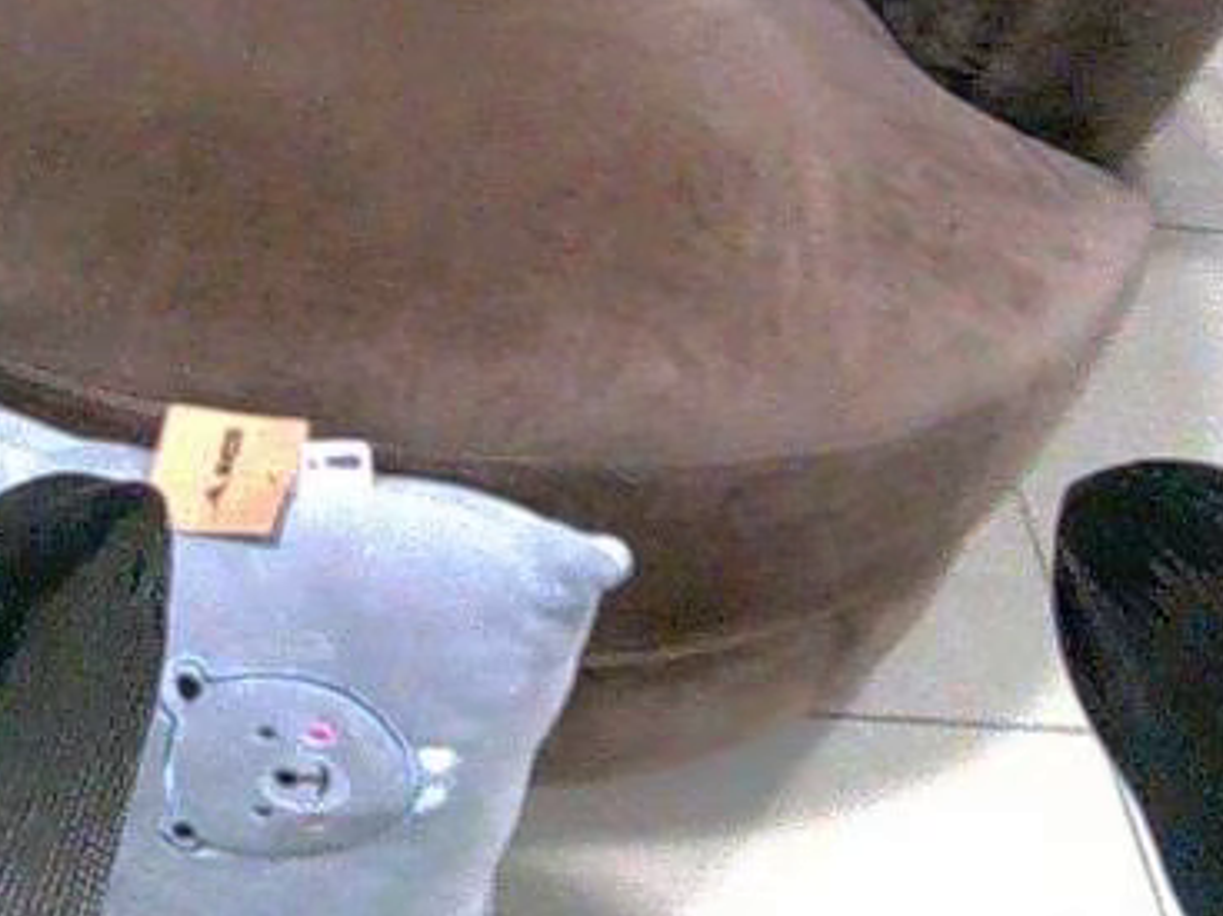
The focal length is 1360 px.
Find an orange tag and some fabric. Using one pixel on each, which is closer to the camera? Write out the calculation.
Orange tag: pixel (224, 464), depth: about 45.4 cm
Fabric: pixel (461, 148), depth: about 57.7 cm
Compare the depths: 45.4 < 57.7
Answer: orange tag
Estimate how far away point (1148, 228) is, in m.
0.705
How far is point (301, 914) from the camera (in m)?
0.474
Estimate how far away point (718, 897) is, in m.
0.802
